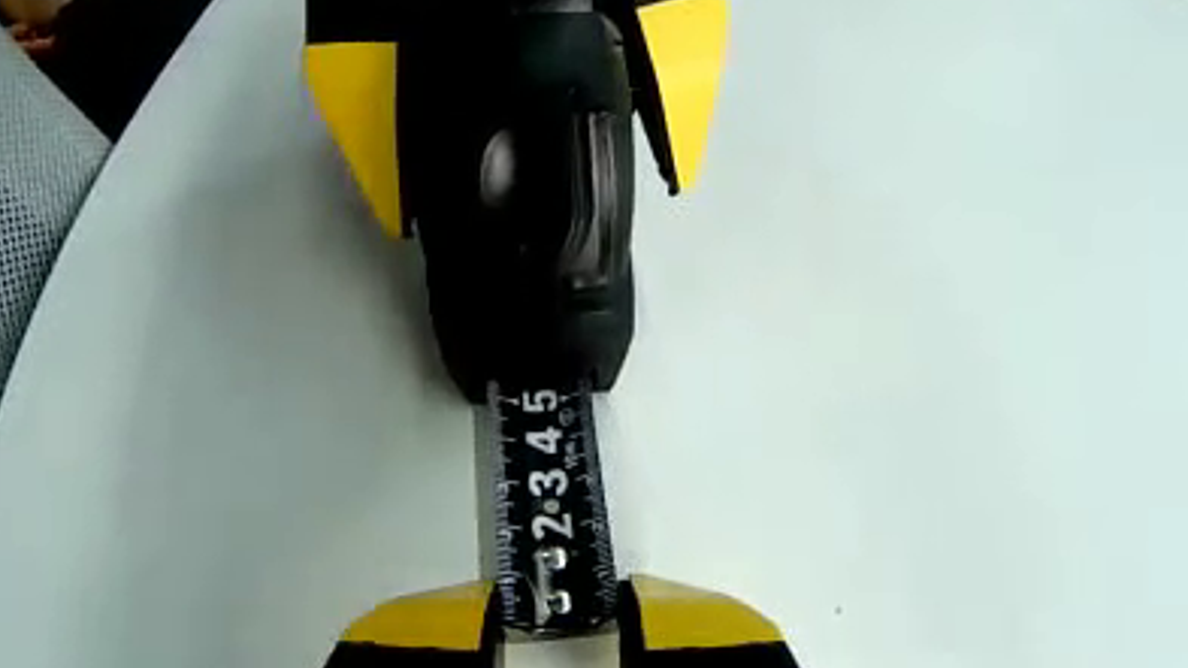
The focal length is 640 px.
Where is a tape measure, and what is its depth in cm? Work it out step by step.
Location: (551, 506)
Edges: (493, 511), (605, 509)
Span in pixels = sqrt((605 - 493)^2 + (511 - 509)^2) = 112 px
Physical span ≈ 2.3 cm
Depth = focal length * physical span / span in pixels = 640 * 2.3 / 112 = 13.1 cm
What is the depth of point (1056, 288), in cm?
17.0
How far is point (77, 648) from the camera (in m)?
0.110
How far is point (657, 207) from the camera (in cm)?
19.6
